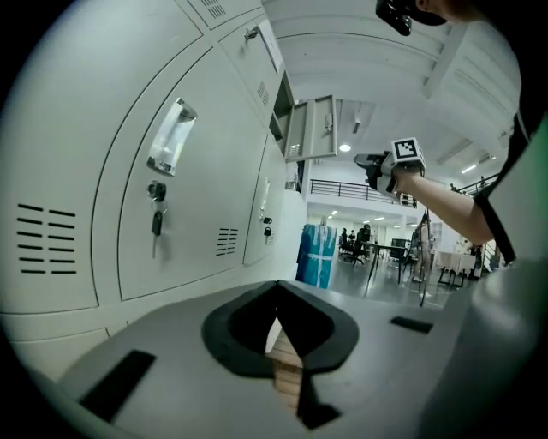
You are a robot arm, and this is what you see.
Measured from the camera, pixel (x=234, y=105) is 21.8 cm away.
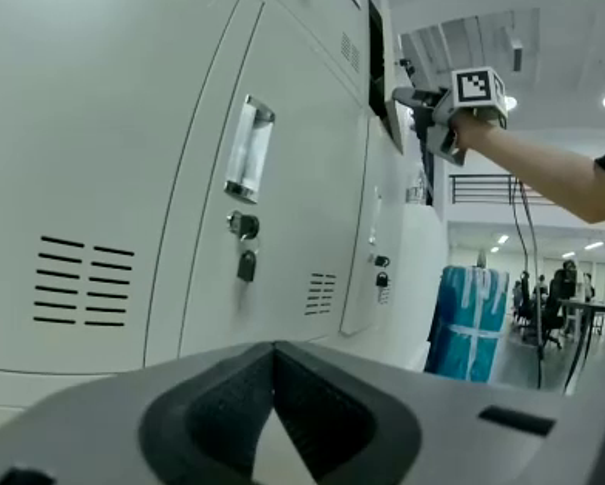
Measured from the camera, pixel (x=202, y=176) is 18.2 cm away.
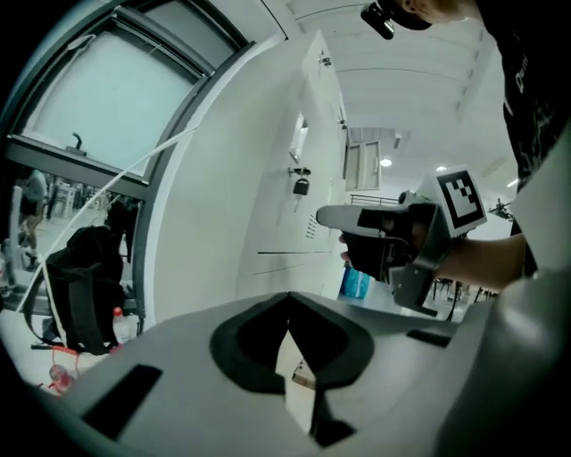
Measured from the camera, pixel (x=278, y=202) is 20.2 cm away.
